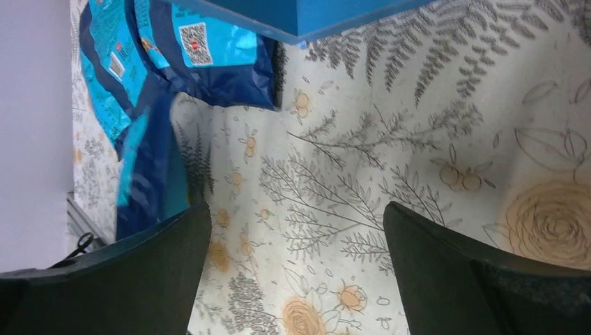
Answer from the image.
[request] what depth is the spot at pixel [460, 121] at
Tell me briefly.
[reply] Seen from the camera, the spot at pixel [460, 121] lies at a depth of 14.4 cm.
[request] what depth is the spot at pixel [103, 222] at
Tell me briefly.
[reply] Seen from the camera, the spot at pixel [103, 222] lies at a depth of 50.5 cm.
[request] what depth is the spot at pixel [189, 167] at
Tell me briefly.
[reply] Seen from the camera, the spot at pixel [189, 167] lies at a depth of 31.0 cm.
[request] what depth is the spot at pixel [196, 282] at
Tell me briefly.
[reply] Seen from the camera, the spot at pixel [196, 282] lies at a depth of 12.9 cm.
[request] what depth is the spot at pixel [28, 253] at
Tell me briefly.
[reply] Seen from the camera, the spot at pixel [28, 253] lies at a depth of 62.4 cm.
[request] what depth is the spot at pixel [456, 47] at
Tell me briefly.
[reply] Seen from the camera, the spot at pixel [456, 47] lies at a depth of 14.3 cm.
